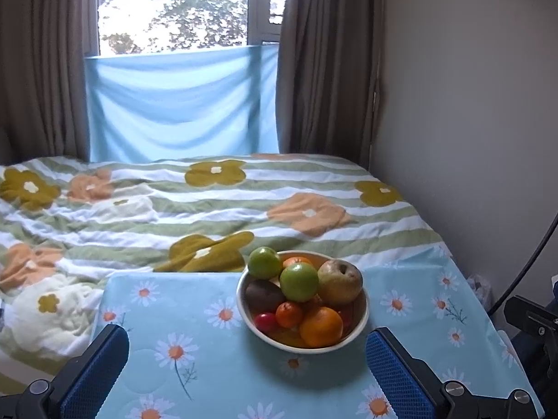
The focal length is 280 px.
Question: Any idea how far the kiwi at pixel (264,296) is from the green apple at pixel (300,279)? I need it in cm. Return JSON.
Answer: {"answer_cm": 5.7}

